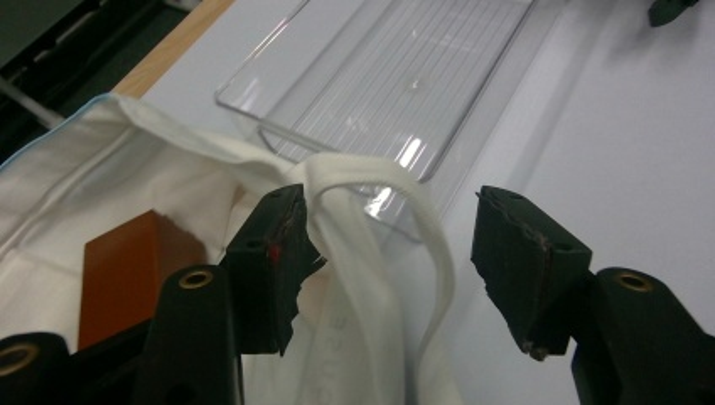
Q1. Distance, the spot at (x=31, y=162) to the spot at (x=518, y=130)? Use millimetres.
A1. 309 mm

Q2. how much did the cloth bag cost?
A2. Can't tell the bag's price from a photo.

Q3. What's the straight distance from the block near (x=125, y=269) over to the spot at (x=16, y=247)? Use millimetres.
A3. 86 mm

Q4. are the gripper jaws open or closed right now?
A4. They're open, with a wide gap between them.

Q5. the block near (x=125, y=269) further than 100 mm from cam
A5. Yep

Q6. Camera distance of the spot at (x=417, y=113)? Use millimetres.
A6. 295 mm

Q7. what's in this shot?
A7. Two dark gripper fingers are either side of a white fabric strap on a cloth bag with an orange-brown block in it, with a clear ridged plastic tray behind on a white surface.

